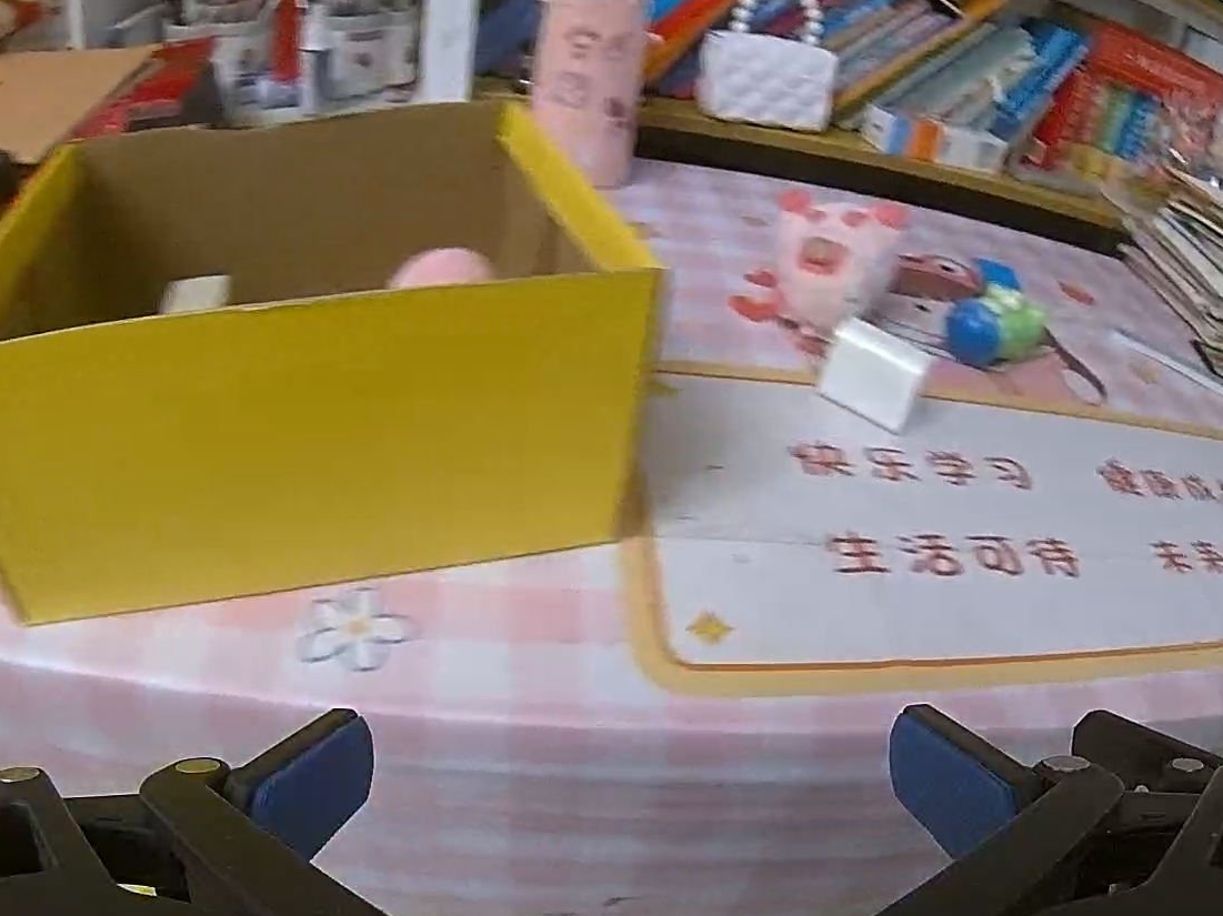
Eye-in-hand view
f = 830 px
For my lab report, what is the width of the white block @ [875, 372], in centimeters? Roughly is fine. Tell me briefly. I'd put it at 5 cm.
